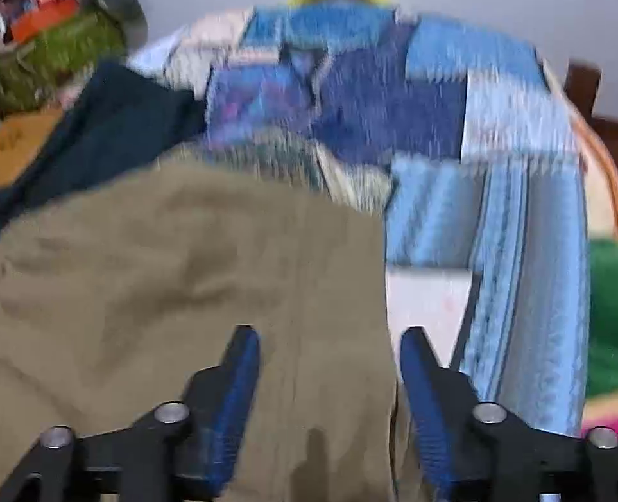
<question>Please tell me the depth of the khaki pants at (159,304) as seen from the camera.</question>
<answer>About 0.227 meters.</answer>
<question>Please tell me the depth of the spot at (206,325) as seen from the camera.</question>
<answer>About 0.234 meters.</answer>
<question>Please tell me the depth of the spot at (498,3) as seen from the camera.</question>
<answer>About 1.002 meters.</answer>
